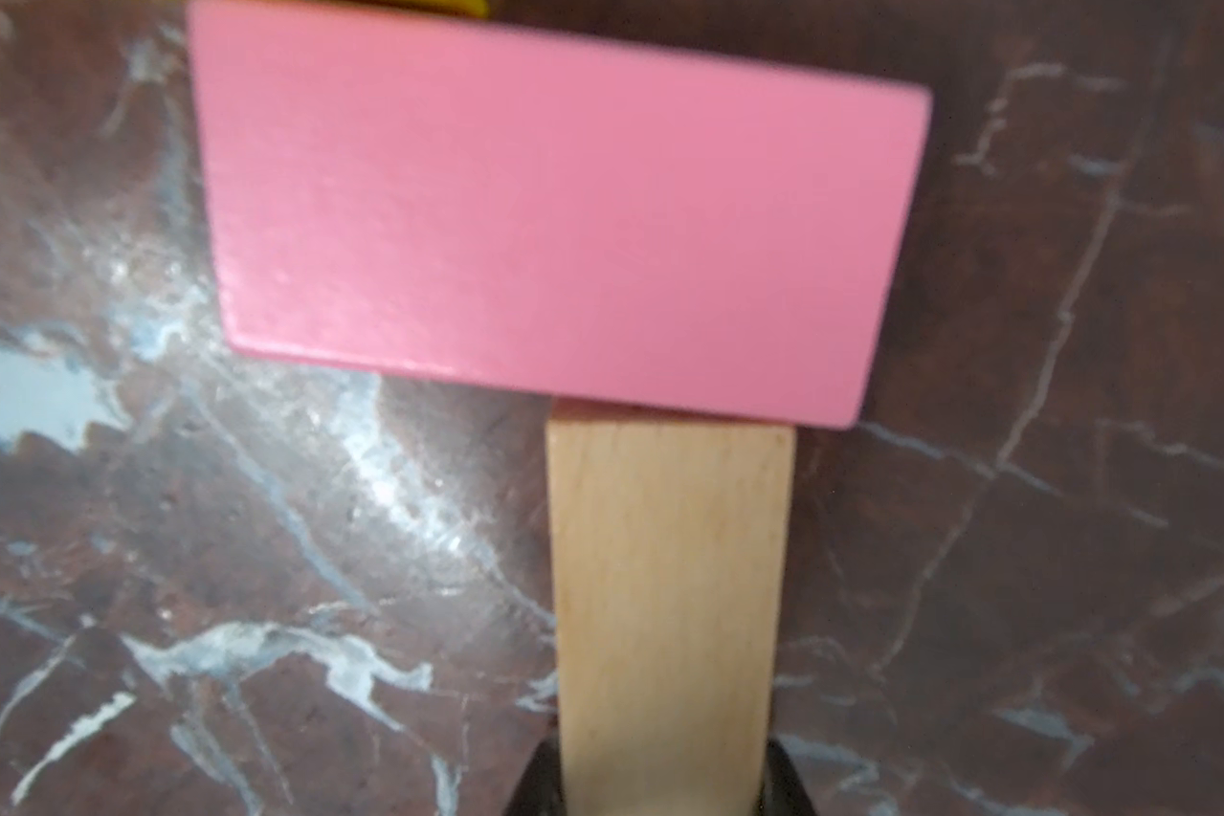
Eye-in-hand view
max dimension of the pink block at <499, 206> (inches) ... 2.4
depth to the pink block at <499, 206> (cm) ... 5.6
